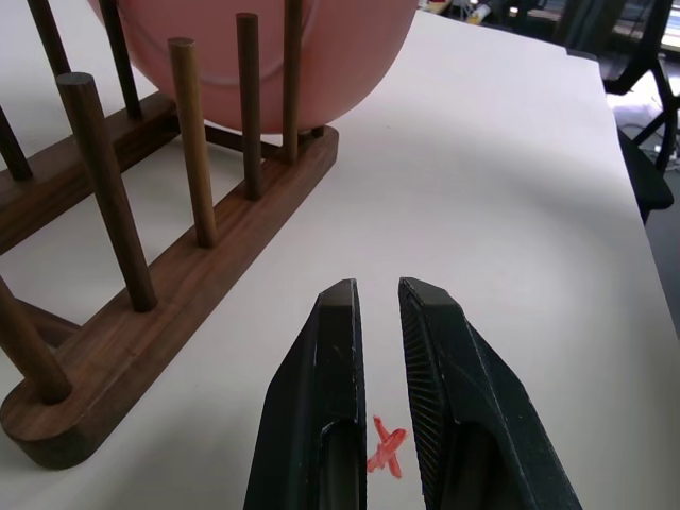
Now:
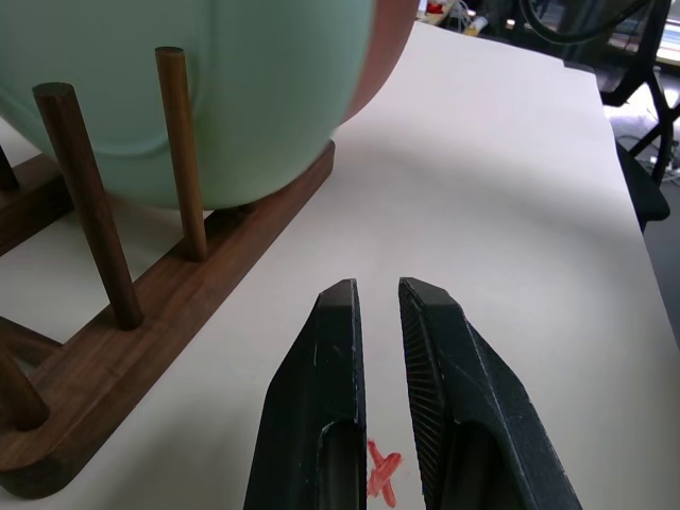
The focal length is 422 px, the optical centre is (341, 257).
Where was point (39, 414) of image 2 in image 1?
[63, 390]
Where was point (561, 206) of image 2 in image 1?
[562, 193]
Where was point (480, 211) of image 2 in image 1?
[482, 199]
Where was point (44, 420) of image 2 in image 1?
[67, 395]
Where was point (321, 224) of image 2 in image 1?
[326, 212]
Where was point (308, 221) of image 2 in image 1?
[314, 209]
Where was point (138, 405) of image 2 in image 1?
[154, 383]
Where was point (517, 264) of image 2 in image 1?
[519, 249]
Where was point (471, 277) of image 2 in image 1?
[473, 263]
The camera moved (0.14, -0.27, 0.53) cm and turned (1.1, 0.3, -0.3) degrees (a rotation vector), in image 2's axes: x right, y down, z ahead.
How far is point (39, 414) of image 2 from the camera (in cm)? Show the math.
Match in image 1: (63, 390)
Lens distortion: small
Without the rotation = (63, 390) rotated by (-1.1, -0.3, 0.3) degrees = (57, 398)
Parallax in x = 57 − 39 = 18 px
Pixels from centre = 57 − 341 = -284 px
Depth = (focal length × move right − pixels from centre × move ahead) / parallax = (422 × 0.14 − (-284) × 0.53) / 18 = (59.08 − (-150.52)) / 18 = 209.6 / 18 = 11.6 cm
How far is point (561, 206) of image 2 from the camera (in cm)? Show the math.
Match in image 1: (562, 193)
Lens distortion: small
Without the rotation = (562, 193) rotated by (-1.1, -0.3, 0.3) degrees = (559, 203)
Parallax in y = 203 − 206 = -3 px, too small to triangulate
Depth by eye ≈ 27.5 cm
